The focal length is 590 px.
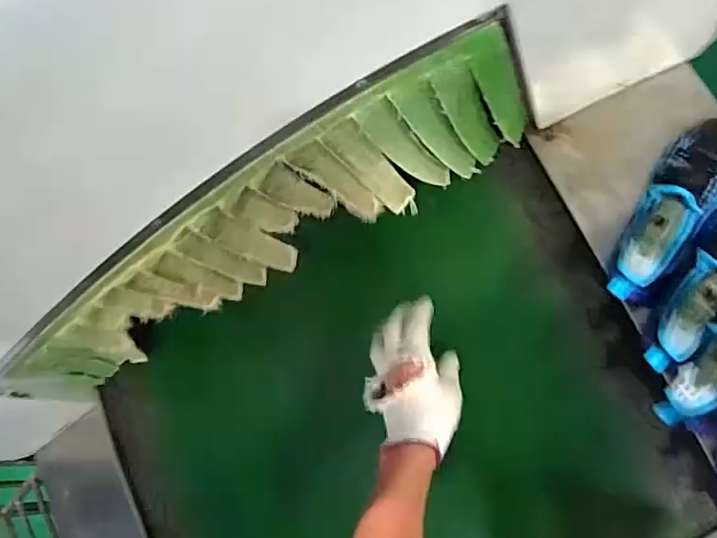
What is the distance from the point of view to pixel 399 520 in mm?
454

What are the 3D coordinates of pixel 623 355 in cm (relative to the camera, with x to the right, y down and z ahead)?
(29.7, 10.0, 61.1)

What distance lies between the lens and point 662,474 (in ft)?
1.852

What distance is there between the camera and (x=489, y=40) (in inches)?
20.58

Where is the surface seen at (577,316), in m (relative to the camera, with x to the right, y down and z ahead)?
(0.254, 0.055, 0.650)

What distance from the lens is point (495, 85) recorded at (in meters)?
0.597

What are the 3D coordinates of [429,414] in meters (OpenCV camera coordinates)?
(0.063, 0.137, 0.542)

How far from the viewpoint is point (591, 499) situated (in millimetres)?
588

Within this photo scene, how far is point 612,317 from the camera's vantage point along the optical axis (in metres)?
0.626

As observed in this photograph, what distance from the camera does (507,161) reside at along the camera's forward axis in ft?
2.340

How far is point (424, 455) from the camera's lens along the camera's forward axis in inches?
20.70

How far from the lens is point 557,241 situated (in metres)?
0.671
